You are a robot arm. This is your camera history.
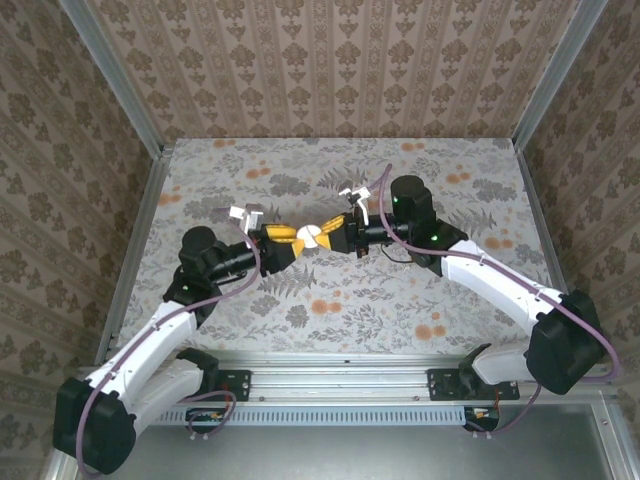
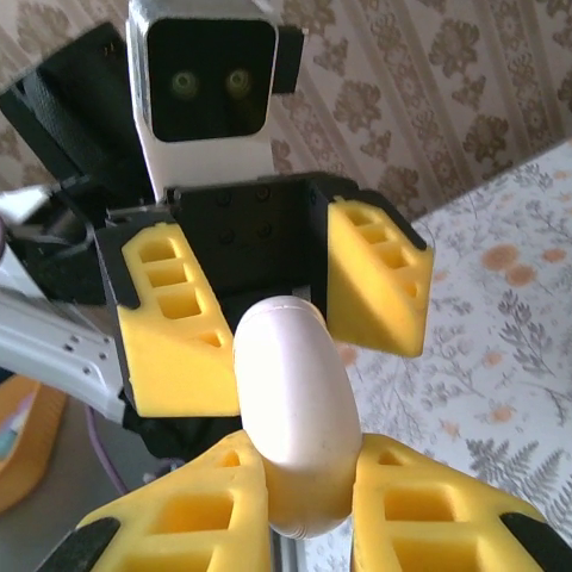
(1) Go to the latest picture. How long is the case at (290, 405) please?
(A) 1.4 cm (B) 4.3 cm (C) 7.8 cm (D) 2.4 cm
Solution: B
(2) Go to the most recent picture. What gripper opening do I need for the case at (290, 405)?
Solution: 2.1 cm
